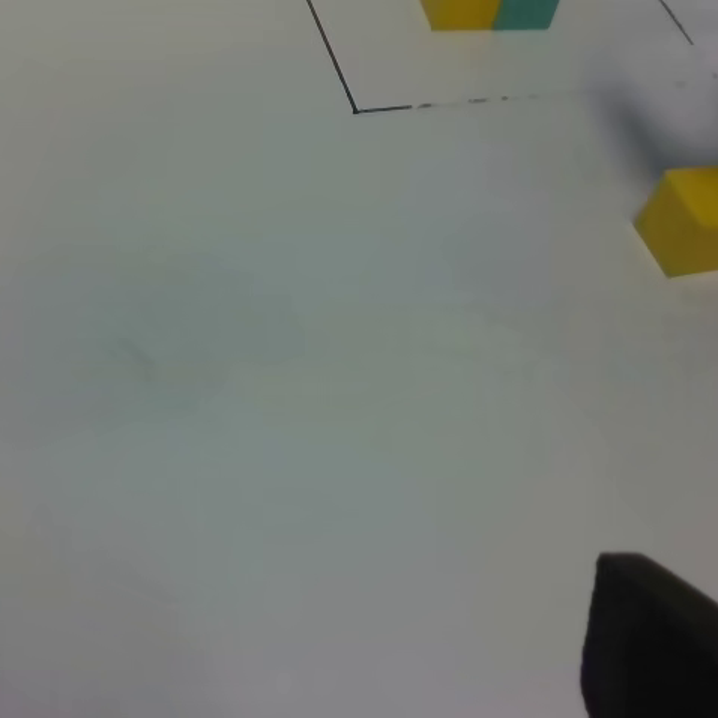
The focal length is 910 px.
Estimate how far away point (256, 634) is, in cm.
34.0
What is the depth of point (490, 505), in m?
0.38
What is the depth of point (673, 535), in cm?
38.0
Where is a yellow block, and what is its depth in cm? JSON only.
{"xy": [691, 221], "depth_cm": 44.0}
